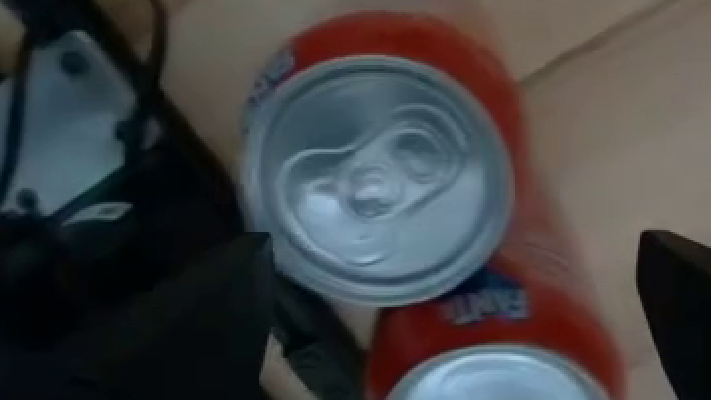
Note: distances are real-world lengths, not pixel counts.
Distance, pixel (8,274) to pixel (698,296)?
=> The distance of pixel (8,274) from pixel (698,296) is about 14.9 centimeters.
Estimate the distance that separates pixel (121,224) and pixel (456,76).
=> Taking depth into account, pixel (121,224) and pixel (456,76) are 14.6 centimeters apart.
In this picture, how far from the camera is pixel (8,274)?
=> The depth of pixel (8,274) is 15.9 centimeters.
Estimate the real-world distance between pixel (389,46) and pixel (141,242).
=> Between pixel (389,46) and pixel (141,242), the distance is 12.3 centimeters.
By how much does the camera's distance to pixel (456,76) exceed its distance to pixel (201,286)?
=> Compared with pixel (201,286), pixel (456,76) is farther from the lens by 3.8 centimeters.
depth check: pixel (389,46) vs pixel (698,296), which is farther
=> In this photo, of pixel (389,46) and pixel (698,296), the more distant one is pixel (389,46).
